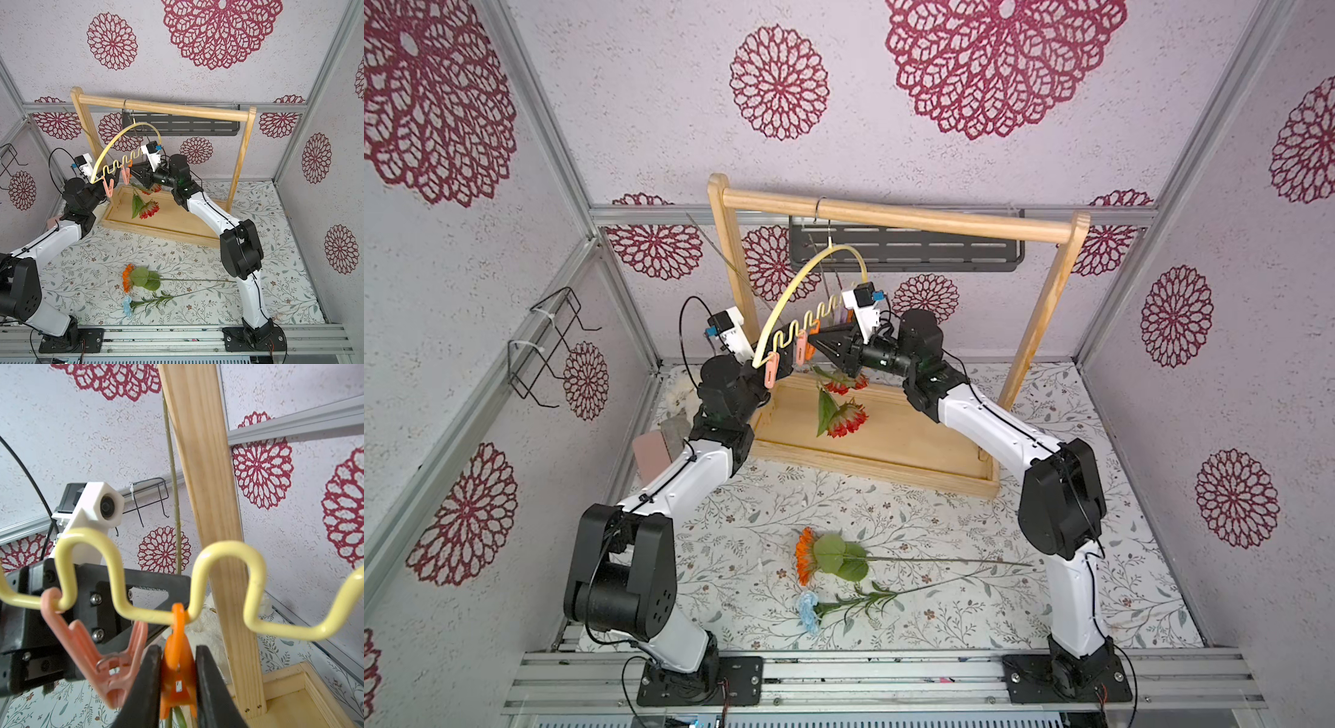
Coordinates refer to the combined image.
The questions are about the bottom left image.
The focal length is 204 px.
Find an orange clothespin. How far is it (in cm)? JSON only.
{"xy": [178, 672], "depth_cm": 8.4}
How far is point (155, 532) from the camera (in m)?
0.599
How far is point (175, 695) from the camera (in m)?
0.083
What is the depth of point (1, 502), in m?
0.465
